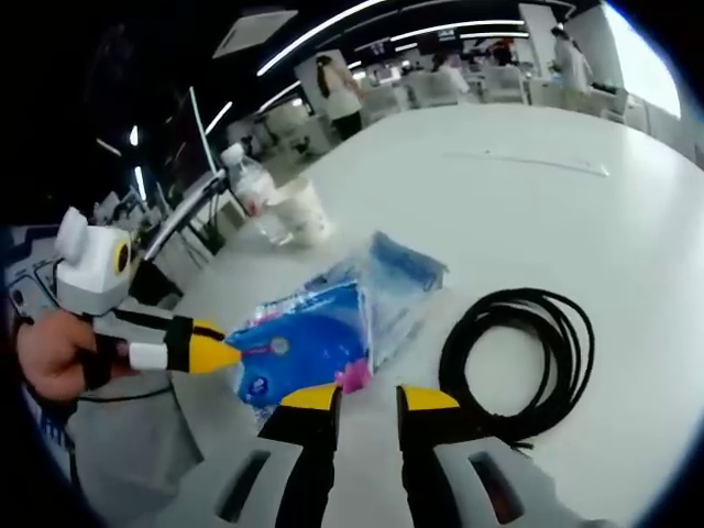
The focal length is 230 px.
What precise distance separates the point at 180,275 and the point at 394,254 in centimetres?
173.3

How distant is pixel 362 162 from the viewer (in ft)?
1.627

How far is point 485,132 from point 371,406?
565 millimetres

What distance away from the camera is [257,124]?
11.390ft

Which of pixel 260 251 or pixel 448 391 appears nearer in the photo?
pixel 448 391

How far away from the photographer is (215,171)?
40.2cm

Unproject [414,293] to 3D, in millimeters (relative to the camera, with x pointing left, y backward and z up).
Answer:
(-42, -185, -15)

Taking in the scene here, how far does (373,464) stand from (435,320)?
119 millimetres

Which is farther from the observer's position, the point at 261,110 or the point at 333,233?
the point at 261,110

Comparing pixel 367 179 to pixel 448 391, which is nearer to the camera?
pixel 448 391

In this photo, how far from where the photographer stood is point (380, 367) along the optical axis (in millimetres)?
167

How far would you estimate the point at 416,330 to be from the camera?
0.581 ft

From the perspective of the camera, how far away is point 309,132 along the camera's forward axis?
10.931 feet

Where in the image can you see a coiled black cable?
[528, 352]

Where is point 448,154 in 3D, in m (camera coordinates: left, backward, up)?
(-0.161, -0.376, 0.225)

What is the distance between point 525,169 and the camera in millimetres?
264

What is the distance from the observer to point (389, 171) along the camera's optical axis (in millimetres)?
406

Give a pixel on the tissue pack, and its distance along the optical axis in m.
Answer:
(308, 336), 0.167 m

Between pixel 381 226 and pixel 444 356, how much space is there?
0.629 ft
